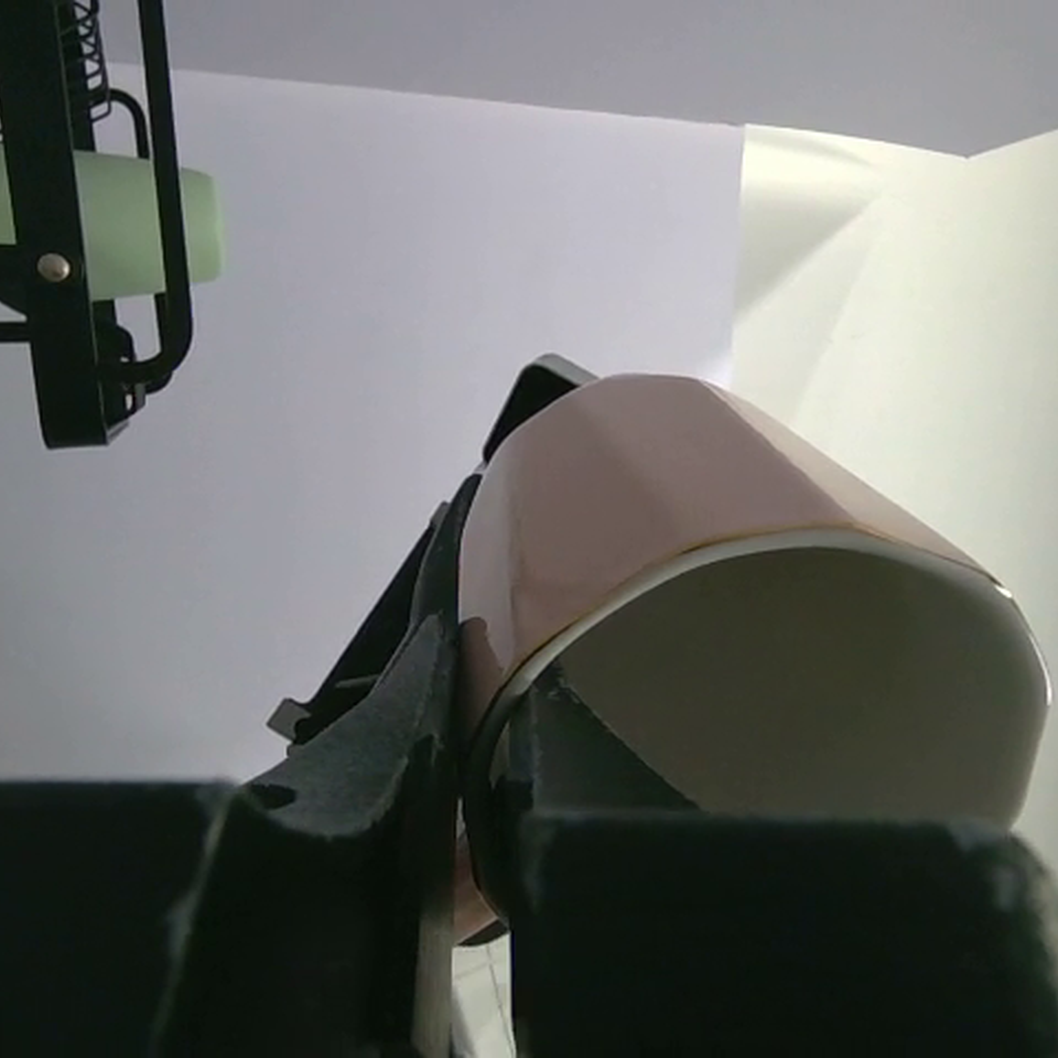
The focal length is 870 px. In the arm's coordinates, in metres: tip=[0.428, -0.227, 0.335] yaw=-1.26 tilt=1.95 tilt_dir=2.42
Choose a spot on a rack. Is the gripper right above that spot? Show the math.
Rack: at (16, 104)
Spot straight below the gripper: (496, 637)
Gap right in the picture ≈ -0.186 m
Gap up in the picture ≈ -0.095 m, ignoring height (the point only appears above the landing spot because of the viewpoint)
Picture right, in the arm's axes = (cos(yaw), sin(yaw)) = (cos(-1.26), sin(-1.26)) = (0.306, -0.952)
Picture up, in the arm's axes = (-sin(yaw), cos(yaw)) = (0.952, 0.306)
Move = gap right * picture right + gap up * picture up = -0.186 * (0.306, -0.952) + (-0.095) * (0.952, 0.306) = (-0.147, 0.148) m
Target = tip + move = (0.428, -0.227) + (-0.147, 0.148) = (0.281, -0.079) m
Distance to move = sqrt((-0.147)^2 + 0.148^2) = 0.209 m
Lined up (within 0.02 m)? 0.209 >= 0.02, so no
